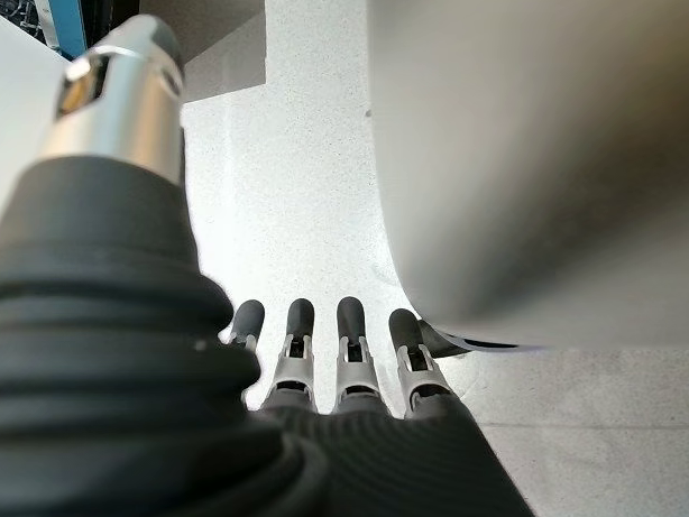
Q: distance between the spot at pixel [363, 129] and the spot at pixel [258, 140] in cm? Write numbers in words. Twenty-two centimetres.
Q: distance between the spot at pixel [375, 232] and the spot at pixel [560, 382] in cm? Write numbers in words. Thirty-seven centimetres.
Q: distance between the spot at pixel [677, 353] and the spot at pixel [562, 468] in cm? Write numbers in words. Twenty-five centimetres.
Find the depth of the spot at pixel [285, 241]. I need it in cm. Write numbers in words. Sixty-seven centimetres.
depth of the spot at pixel [375, 232]
I need it in cm. Write numbers in words. Sixty-three centimetres.
What's the camera depth reading for the spot at pixel [562, 468] in cm? Write numbers in words. Fifty-nine centimetres.
